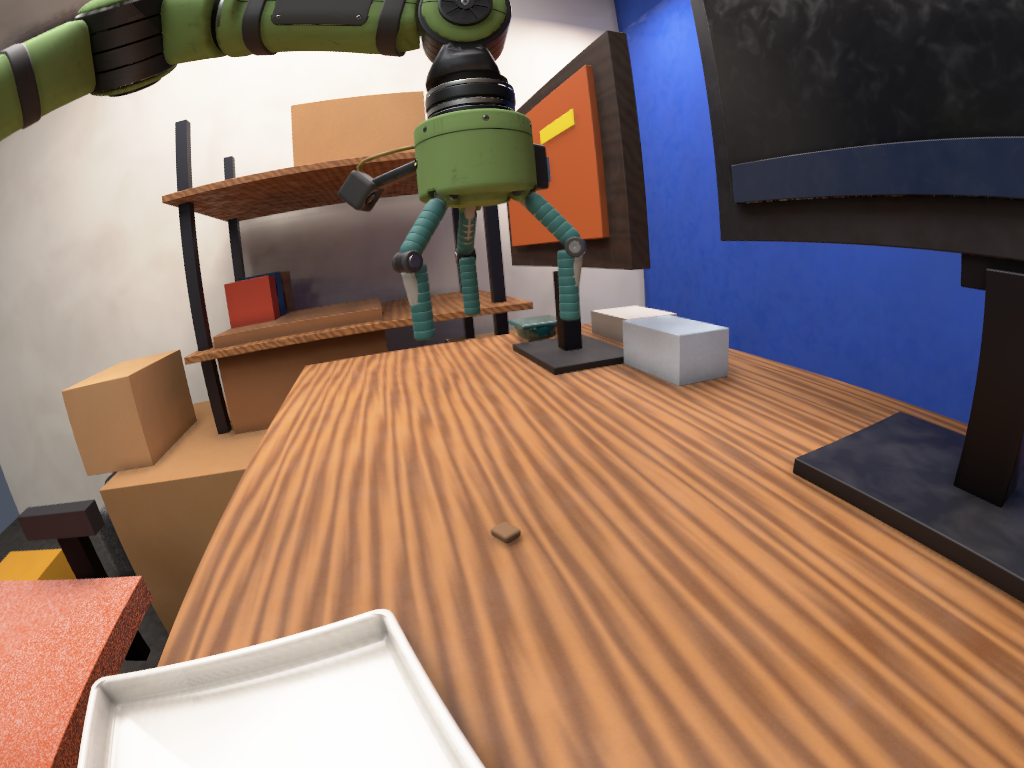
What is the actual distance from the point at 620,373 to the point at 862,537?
1.834 feet

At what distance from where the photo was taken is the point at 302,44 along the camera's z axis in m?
0.258

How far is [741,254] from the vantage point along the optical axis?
165.3cm

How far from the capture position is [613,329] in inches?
43.44

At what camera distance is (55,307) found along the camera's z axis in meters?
1.505

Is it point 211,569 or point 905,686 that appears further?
point 211,569

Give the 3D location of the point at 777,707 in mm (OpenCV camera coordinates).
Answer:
(143, 174, 183)

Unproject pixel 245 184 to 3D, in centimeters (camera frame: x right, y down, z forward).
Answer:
(-75.0, -56.2, 109.8)

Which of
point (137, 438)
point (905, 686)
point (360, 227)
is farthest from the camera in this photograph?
point (360, 227)

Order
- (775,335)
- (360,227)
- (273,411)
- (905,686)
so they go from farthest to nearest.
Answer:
(360,227) > (775,335) > (273,411) > (905,686)

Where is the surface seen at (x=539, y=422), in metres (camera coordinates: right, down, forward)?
(0.037, 0.052, 0.636)

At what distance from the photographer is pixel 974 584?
205 millimetres

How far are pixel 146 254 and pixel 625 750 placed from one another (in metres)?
2.371

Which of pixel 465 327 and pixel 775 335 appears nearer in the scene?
pixel 775 335

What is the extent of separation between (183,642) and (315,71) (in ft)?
7.283

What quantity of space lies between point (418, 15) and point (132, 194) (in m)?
2.192

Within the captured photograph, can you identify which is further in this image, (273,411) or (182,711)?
(273,411)

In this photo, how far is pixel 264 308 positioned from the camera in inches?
54.33

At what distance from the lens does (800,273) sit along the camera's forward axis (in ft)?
4.545

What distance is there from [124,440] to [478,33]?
139.1 centimetres

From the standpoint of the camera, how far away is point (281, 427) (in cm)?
70.2

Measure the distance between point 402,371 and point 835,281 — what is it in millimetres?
1336

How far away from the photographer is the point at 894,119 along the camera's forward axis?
284mm
